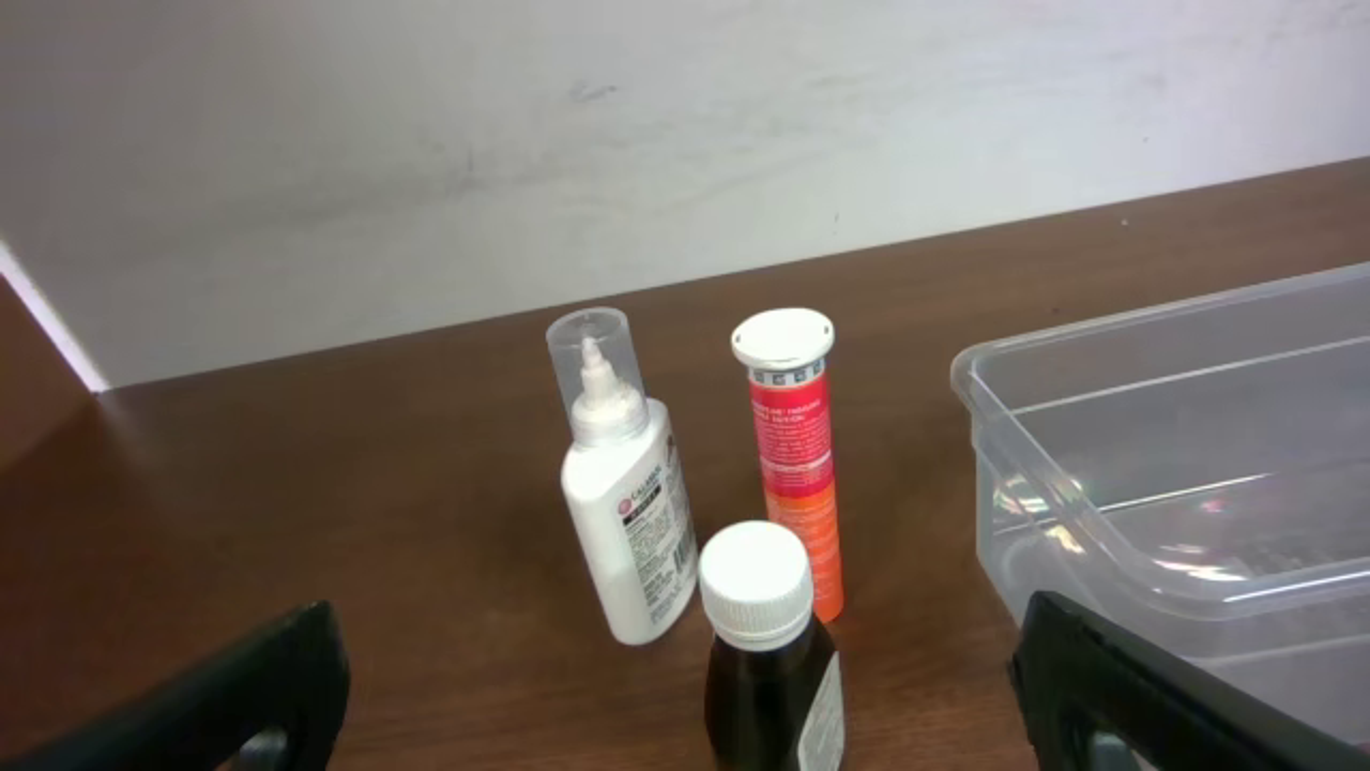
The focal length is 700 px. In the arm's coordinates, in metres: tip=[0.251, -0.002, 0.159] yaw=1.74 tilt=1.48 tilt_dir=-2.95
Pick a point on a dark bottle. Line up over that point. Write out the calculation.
Dark bottle: at (769, 664)
Going straight down, the gripper lands: below the picture
Offset right in the picture ≈ 0.009 m
Offset up in the picture ≈ 0.053 m
Picture right, in the arm's axes = (cos(yaw), sin(yaw)) = (cos(1.74), sin(1.74)) = (-0.168, 0.986)
Picture up, in the arm's axes = (-sin(yaw), cos(yaw)) = (-0.986, -0.168)
Move = offset right × picture right + offset up × picture up = 0.009 × (-0.168, 0.986) + 0.053 × (-0.986, -0.168) = (-0.054, 0.000) m
New position = tip + move = (0.251, -0.002) + (-0.054, 0.000) = (0.197, -0.002) m
Length of the move = √((-0.054)² + 0.000²) = 0.054 m
Lined up before moving (within 0.02 m)? 0.054 ≥ 0.02, so no
